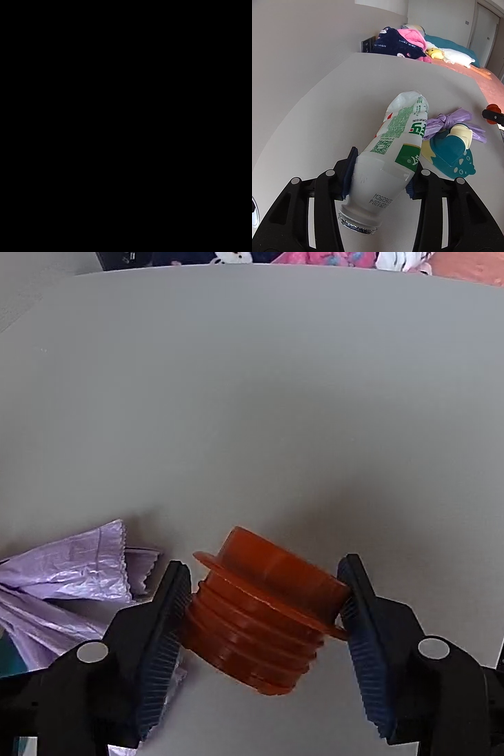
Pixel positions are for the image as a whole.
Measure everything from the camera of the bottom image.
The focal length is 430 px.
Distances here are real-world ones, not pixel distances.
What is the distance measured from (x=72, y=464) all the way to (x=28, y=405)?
0.313ft

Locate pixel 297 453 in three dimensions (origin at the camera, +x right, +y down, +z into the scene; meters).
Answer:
(0.020, -0.022, 0.182)

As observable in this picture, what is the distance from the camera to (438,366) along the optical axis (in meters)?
0.19

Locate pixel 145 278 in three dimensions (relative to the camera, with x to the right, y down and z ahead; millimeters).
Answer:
(-104, -212, 353)

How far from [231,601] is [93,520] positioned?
4.60 inches

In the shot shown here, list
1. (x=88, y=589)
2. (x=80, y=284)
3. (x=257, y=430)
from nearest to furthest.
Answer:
(x=88, y=589) < (x=257, y=430) < (x=80, y=284)

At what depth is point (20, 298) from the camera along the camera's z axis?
0.39 m

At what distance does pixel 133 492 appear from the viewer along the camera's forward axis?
19.3cm

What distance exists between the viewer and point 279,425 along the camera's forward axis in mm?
195

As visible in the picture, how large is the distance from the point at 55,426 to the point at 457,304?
0.869 ft

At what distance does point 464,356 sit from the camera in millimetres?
194

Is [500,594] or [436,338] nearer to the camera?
[500,594]

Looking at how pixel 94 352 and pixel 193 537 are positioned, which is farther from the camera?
pixel 94 352

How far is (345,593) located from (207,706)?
65mm

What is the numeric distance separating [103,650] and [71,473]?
0.16m

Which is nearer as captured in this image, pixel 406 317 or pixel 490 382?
pixel 490 382

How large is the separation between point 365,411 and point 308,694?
12.5cm

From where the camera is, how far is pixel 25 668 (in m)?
0.15

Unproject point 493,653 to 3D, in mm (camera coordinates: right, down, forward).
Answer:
(77, 50, 115)

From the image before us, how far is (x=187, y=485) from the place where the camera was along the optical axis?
0.613 ft

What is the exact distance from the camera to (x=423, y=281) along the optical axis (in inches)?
9.56

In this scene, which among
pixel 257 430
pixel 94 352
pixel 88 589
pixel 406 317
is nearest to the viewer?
pixel 88 589

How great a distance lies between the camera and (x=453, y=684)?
0.07 metres
